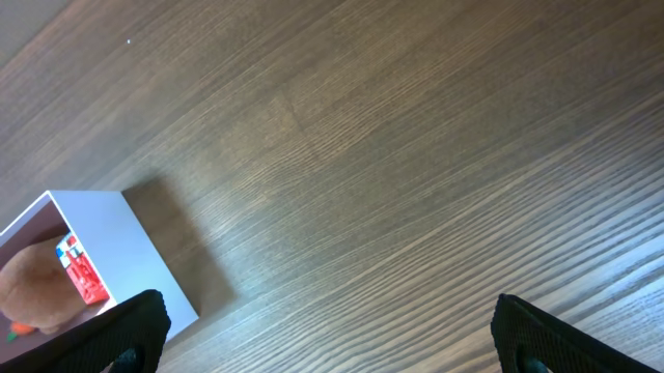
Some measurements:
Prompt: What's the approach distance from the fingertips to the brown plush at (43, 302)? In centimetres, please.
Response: Approx. 20.0 cm.

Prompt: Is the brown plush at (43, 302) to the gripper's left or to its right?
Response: Left.

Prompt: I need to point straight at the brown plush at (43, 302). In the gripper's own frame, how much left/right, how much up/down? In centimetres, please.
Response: Left by 30.8 cm and down by 19.2 cm.

